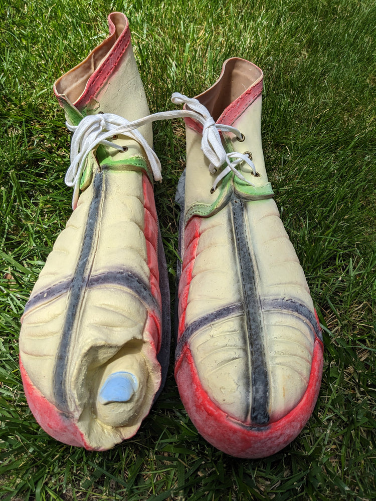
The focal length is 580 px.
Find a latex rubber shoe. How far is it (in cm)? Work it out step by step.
Location: (101, 268)
Opposite edges: (88, 448), (116, 12)
Span in pixels = sqrt((116 - 88)**2 + (448 - 12)**2) = 437 px
Real span ~ 37.0 cm
Depth = focal length * real span / span in pixels = 580 * 37.0 / 437 = 49.1 cm
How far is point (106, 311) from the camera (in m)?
0.464
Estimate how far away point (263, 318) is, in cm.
48.5
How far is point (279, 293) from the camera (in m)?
0.504
